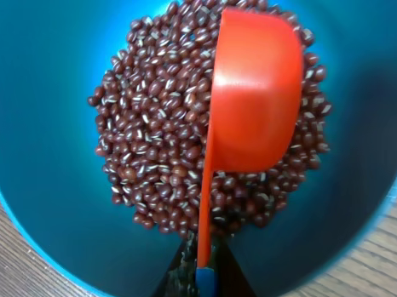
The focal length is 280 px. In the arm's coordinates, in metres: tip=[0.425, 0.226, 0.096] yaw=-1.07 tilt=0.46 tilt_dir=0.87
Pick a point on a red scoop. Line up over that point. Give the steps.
Red scoop: pixel (252, 94)
Going straight down, the gripper lands at: (226, 222)
Error right in the image ≈ 0.014 m
Error up in the image ≈ 0.052 m
Image right, in the arm's axes = (cos(yaw), sin(yaw)) = (cos(-1.07), sin(-1.07)) = (0.480, -0.877)
Image up, in the arm's axes = (-sin(yaw), cos(yaw)) = (0.877, 0.480)
Move = error right * image right + error up * image up = 0.014 * (0.480, -0.877) + 0.052 * (0.877, 0.480) = (0.052, 0.013) m
Target = tip + move = (0.425, 0.226) + (0.052, 0.013) = (0.477, 0.239) m
Distance to move = sqrt(0.052^2 + 0.013^2) = 0.054 m
Lined up before the move (within 0.02 m)? 0.054 >= 0.02, so no
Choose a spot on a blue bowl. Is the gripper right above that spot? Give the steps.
Blue bowl: pixel (18, 214)
Going straight down, the gripper lands at: (226, 222)
Error right in the image ≈ -0.079 m
Error up in the image ≈ 0.009 m
Image right, in the arm's axes = (cos(yaw), sin(yaw)) = (cos(-1.07), sin(-1.07)) = (0.480, -0.877)
Image up, in the arm's axes = (-sin(yaw), cos(yaw)) = (0.877, 0.480)
Move = error right * image right + error up * image up = -0.079 * (0.480, -0.877) + 0.009 * (0.877, 0.480) = (-0.030, 0.074) m
Target = tip + move = (0.425, 0.226) + (-0.030, 0.074) = (0.395, 0.300) m
Distance to move = sqrt((-0.030)^2 + 0.074^2) = 0.080 m
Lined up (within 0.02 m)? 0.080 >= 0.02, so no
